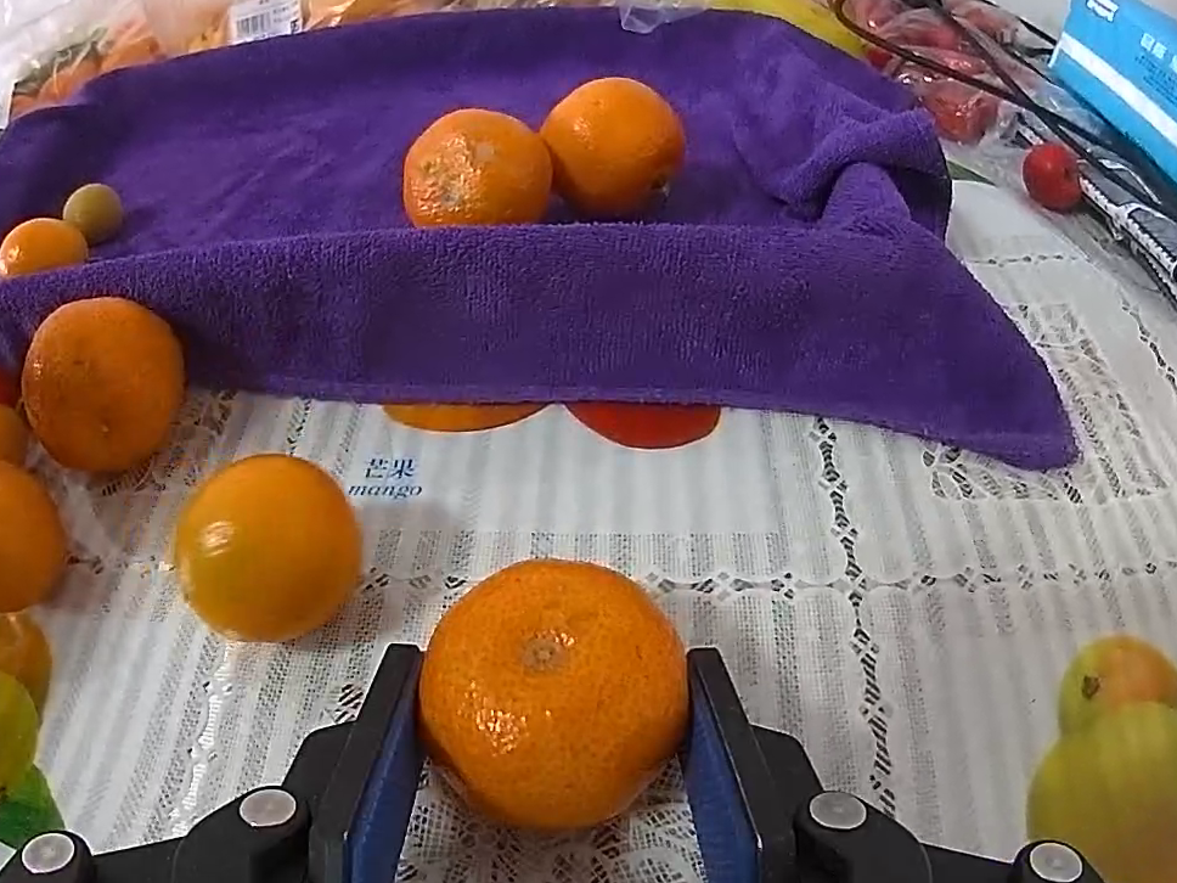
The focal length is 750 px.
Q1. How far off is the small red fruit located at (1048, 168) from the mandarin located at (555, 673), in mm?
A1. Approximately 278 mm.

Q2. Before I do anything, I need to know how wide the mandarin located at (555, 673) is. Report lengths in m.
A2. 0.037 m wide.

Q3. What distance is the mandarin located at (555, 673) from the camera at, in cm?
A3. Close to 9.6 cm.

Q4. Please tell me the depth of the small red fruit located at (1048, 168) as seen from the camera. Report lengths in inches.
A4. Its depth is about 9.0 in.

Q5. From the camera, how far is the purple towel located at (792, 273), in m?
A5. Somewhere near 0.148 m.

